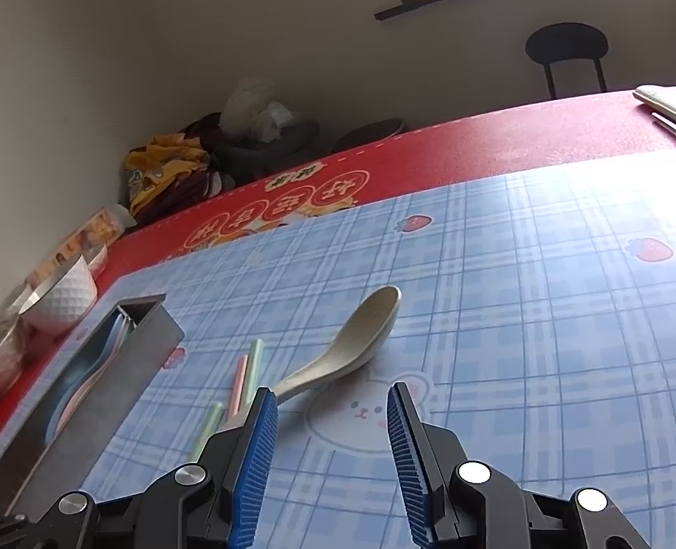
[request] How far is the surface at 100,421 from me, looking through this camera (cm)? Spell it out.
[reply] Twenty-four centimetres.
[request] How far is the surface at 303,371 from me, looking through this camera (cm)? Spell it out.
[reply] Twenty centimetres.
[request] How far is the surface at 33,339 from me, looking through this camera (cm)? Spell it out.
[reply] Fifty-one centimetres.
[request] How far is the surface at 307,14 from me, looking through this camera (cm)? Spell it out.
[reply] One hundred five centimetres.
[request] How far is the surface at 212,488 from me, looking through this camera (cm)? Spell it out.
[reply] Seven centimetres.
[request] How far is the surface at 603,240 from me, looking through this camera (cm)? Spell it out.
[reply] Twenty centimetres.
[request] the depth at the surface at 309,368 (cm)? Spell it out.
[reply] Twenty centimetres.
